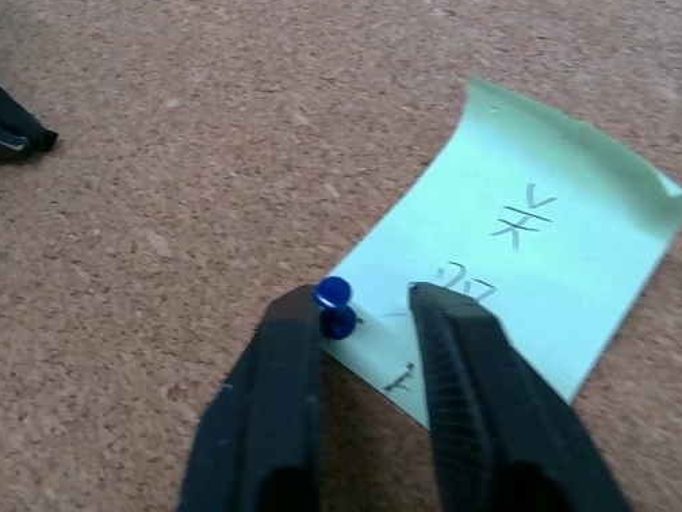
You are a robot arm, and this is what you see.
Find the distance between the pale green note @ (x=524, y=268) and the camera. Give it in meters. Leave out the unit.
0.112
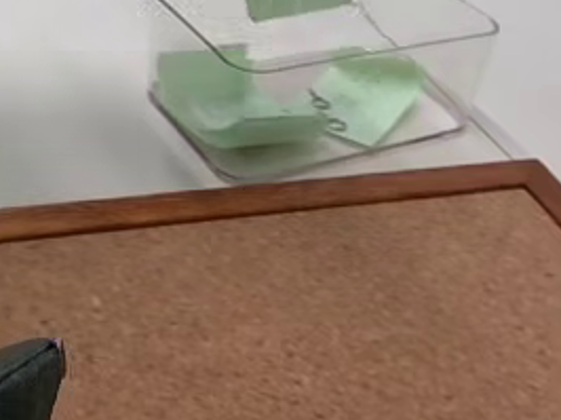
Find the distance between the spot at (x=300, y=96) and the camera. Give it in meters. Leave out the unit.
0.393
